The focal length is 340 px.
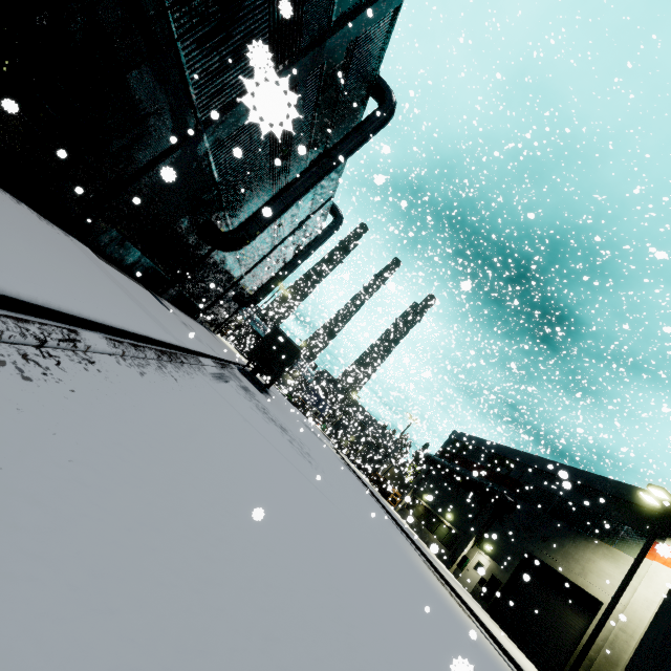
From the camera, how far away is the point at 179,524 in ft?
9.30

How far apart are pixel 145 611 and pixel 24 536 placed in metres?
0.76

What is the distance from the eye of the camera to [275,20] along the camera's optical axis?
30.9 feet

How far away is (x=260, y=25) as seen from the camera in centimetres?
918

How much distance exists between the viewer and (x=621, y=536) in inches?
717

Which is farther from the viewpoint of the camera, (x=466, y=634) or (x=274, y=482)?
(x=466, y=634)

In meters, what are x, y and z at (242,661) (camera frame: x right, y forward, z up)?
(-0.59, 2.15, -2.08)

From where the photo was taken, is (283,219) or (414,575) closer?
(414,575)

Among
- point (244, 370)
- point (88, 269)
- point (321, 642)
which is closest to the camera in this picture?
point (321, 642)

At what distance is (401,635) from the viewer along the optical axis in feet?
16.6

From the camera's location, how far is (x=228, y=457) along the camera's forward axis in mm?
5355

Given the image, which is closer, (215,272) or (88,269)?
(88,269)

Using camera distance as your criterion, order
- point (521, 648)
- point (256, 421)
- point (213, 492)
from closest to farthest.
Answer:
point (213, 492) → point (256, 421) → point (521, 648)

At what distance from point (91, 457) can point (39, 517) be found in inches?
32.2

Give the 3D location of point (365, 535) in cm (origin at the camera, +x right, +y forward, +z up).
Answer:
(87, 980, -584)

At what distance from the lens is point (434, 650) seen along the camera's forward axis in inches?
229

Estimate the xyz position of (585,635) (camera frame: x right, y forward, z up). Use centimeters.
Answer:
(1198, 1608, -1439)

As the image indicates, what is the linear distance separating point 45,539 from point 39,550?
0.08 meters

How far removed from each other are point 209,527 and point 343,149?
1761 cm

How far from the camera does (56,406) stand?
110 inches

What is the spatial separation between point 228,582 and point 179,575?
0.56m

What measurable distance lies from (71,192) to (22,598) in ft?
33.6

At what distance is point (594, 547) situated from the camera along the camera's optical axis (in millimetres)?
18625
